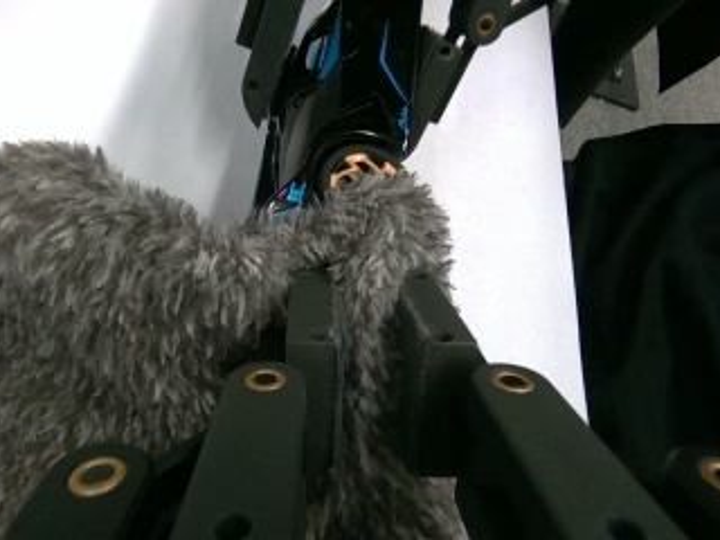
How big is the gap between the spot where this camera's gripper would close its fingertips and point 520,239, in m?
0.116

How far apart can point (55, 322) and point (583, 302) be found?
0.267 meters

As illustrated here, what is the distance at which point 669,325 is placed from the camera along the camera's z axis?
26.4 centimetres

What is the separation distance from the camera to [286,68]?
0.140 metres

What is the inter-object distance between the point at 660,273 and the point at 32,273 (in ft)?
0.960

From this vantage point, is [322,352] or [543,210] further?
[543,210]

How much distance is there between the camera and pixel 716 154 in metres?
0.337

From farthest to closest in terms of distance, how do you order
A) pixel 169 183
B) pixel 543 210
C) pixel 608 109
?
pixel 608 109, pixel 543 210, pixel 169 183

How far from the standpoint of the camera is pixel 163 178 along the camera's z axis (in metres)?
0.164

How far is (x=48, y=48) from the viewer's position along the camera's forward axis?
165mm

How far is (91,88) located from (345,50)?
108mm

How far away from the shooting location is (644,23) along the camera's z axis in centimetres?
40.8

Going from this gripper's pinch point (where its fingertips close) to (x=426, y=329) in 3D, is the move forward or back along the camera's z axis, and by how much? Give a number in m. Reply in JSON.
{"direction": "back", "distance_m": 0.036}

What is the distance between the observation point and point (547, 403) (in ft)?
0.221

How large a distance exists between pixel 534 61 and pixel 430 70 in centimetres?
13.8

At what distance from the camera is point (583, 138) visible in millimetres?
1270

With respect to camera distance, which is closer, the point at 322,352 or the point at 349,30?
the point at 322,352

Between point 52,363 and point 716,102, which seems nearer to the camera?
point 52,363

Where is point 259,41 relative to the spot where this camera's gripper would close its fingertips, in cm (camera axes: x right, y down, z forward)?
(-2.5, -6.8, 1.2)

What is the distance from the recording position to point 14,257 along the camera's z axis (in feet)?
0.271

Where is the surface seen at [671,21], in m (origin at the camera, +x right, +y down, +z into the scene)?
(0.663, -0.534, 1.106)

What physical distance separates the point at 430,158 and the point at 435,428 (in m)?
0.148

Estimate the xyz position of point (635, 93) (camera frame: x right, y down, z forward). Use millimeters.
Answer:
(726, -469, 1361)

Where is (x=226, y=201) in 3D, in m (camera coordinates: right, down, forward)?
(-0.048, -0.024, 0.169)

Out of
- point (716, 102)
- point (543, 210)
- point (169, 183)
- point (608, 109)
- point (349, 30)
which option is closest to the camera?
point (349, 30)

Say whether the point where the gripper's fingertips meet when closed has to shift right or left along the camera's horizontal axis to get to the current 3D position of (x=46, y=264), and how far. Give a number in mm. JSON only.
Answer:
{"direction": "left", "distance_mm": 55}
